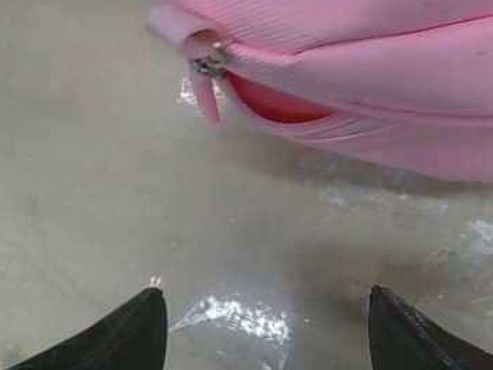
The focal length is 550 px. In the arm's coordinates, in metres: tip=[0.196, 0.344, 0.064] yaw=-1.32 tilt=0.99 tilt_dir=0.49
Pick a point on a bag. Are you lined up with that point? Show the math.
Bag: at (446, 36)
Going straight down, the gripper lands at: (315, 295)
Offset right in the picture ~ 0.050 m
Offset up in the picture ~ 0.048 m
Picture right, in the arm's axes = (cos(yaw), sin(yaw)) = (cos(-1.32), sin(-1.32)) = (0.248, -0.969)
Picture up, in the arm's axes = (-sin(yaw), cos(yaw)) = (0.969, 0.248)
Move = offset right * picture right + offset up * picture up = 0.050 * (0.248, -0.969) + 0.048 * (0.969, 0.248) = (0.059, -0.037) m
Target = tip + move = (0.196, 0.344) + (0.059, -0.037) = (0.255, 0.307) m
Distance to move = sqrt(0.059**2 + (-0.037)**2) = 0.070 m
Lined up (within 0.02 m)? 0.070 >= 0.02, so no
